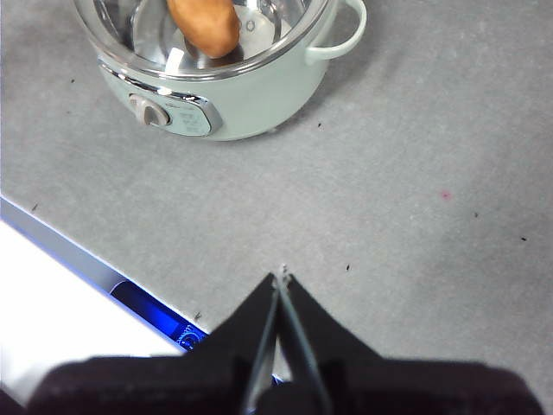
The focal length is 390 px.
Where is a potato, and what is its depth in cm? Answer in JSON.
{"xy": [208, 22], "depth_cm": 36.8}
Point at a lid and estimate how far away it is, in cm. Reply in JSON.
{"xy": [136, 32], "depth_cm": 42.8}
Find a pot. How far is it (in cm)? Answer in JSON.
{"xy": [237, 95], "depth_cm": 34.4}
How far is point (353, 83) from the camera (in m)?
0.465
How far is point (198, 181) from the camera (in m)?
0.438
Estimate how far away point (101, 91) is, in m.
0.468
